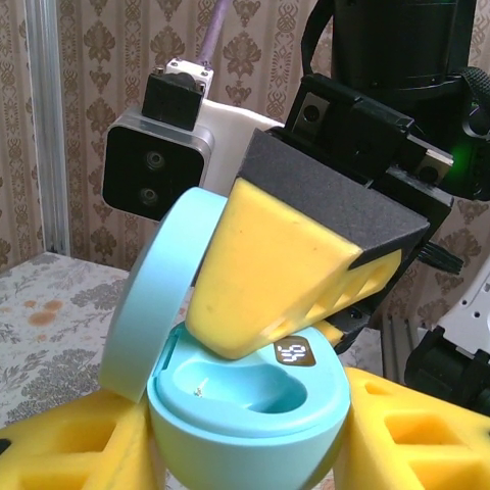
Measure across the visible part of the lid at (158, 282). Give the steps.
Actual size ≈ 4.1 cm
Opposite edges: (111, 390), (200, 189)
Apparent size = √((200 - 111)² + (390 - 189)²) = 220 px
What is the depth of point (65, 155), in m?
0.852
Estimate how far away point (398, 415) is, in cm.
6.9
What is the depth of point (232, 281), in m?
0.087
